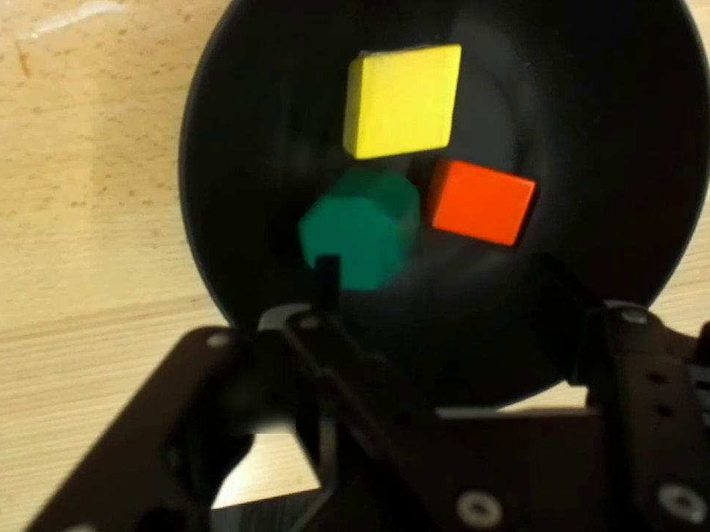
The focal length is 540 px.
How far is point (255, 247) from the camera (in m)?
0.20
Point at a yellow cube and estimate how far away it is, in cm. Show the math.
Position in the image: (404, 103)
Opposite edges: (397, 50), (408, 154)
Size in the image = √((408 - 397)² + (154 - 50)²) = 105 px
True size ≈ 3.4 cm
Depth = focal length × true size / size in the image = 540 × 3.4 / 105 = 17.5 cm
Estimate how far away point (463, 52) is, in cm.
21.5
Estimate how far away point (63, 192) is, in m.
0.22
